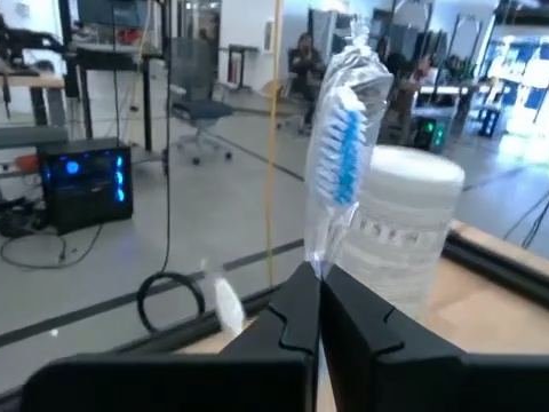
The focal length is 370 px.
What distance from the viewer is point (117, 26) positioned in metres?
2.732

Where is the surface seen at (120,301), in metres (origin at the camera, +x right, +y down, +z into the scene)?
(-0.703, 0.437, 1.696)

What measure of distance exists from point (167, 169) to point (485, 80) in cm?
411.2

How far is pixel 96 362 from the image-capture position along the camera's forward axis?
0.118ft

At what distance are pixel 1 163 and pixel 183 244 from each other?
52.55 inches

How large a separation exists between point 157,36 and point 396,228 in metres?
3.066

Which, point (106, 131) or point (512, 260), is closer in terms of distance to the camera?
point (512, 260)

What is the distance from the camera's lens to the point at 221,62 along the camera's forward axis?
518.9 centimetres

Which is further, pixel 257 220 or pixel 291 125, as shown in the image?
pixel 291 125

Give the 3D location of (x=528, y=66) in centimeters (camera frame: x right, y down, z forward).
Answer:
(307.2, -167.7, 438.5)

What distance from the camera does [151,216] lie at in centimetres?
247.6

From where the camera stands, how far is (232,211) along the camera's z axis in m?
2.662

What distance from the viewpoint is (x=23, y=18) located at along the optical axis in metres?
3.482

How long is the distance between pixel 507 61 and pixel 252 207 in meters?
3.916

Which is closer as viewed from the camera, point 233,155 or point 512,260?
point 512,260

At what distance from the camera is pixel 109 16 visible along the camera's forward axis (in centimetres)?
267.5

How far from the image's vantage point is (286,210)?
109.40 inches
